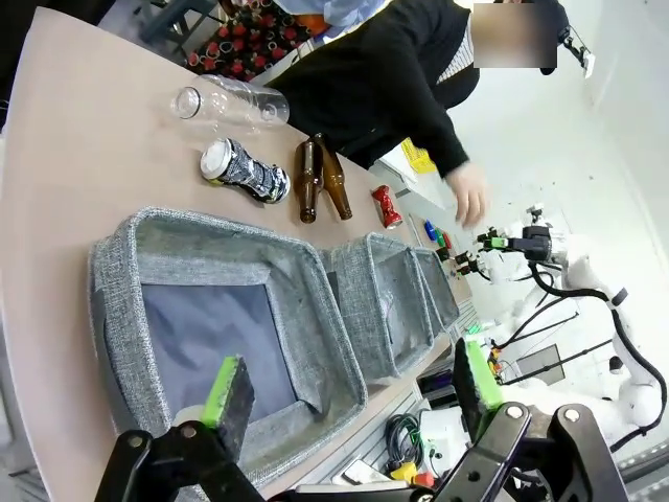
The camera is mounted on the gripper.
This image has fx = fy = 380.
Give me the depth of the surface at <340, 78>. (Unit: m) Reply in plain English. The estimated depth of the surface at <340, 78> from the camera is 0.84 metres.
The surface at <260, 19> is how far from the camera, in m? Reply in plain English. The surface at <260, 19> appears at a camera distance of 1.26 metres.
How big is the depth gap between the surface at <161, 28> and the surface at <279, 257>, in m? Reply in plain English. Relative to the camera, the surface at <161, 28> is deeper than the surface at <279, 257> by 1.26 metres.
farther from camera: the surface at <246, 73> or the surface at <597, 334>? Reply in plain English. Between the surface at <246, 73> and the surface at <597, 334>, the more distant from the lens is the surface at <597, 334>.
